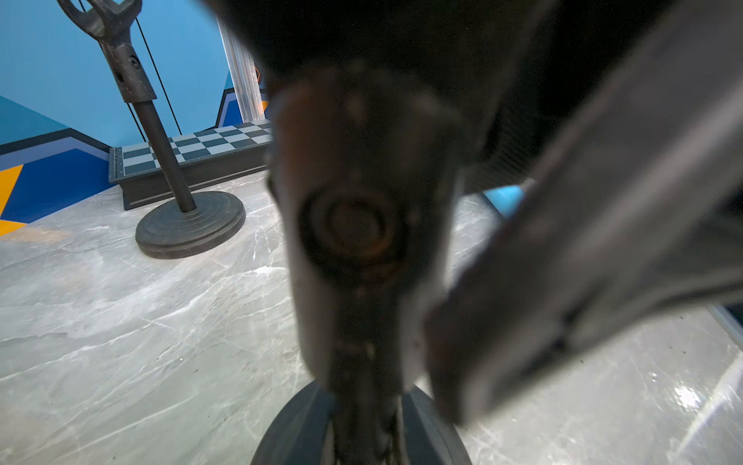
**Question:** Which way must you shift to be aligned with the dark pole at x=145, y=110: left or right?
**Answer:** Left

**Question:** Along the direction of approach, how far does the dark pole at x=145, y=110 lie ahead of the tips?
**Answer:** 20.3 centimeters

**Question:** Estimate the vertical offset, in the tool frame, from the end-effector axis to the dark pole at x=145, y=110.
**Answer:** Up 7.0 centimeters

